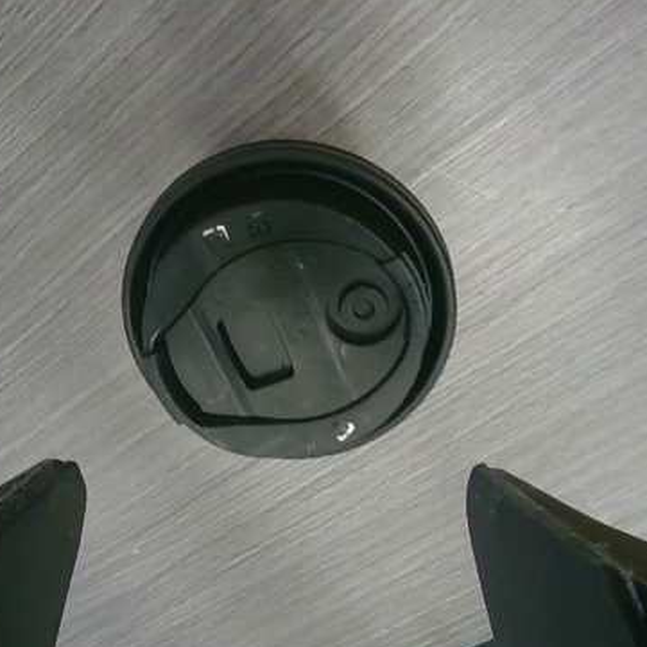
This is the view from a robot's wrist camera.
Q1. Determine if the end effector, advanced 3 cm along its pointing direction, would still be short of the lid near [291, 294].
A1. Yes.

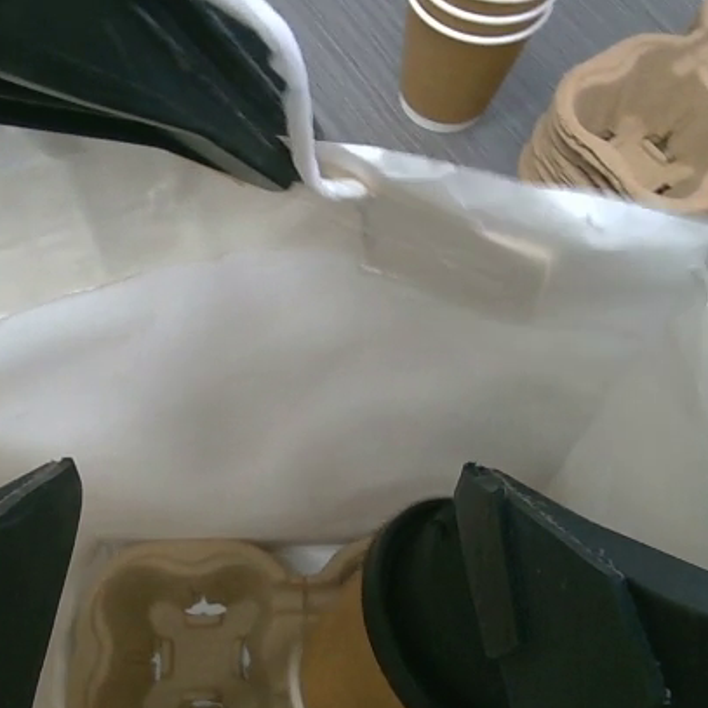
Q2. Determine if the end effector, advanced 20 cm along its pointing direction, would still be short of the cup near [460, 51].
A2. Yes.

